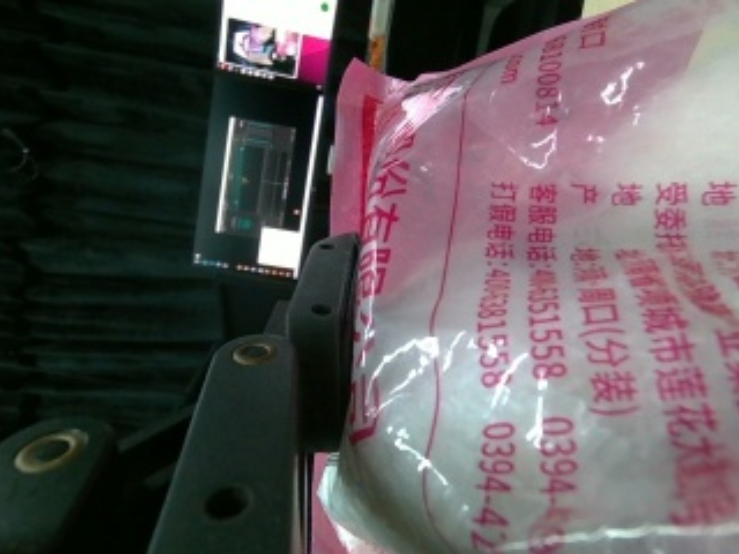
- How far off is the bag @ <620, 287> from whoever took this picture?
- 82mm
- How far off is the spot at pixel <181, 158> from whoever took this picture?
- 2051mm
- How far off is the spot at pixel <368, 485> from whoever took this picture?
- 79mm
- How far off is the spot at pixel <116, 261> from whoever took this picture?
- 2124mm
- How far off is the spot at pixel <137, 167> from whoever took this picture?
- 2057mm
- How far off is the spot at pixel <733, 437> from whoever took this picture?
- 63mm
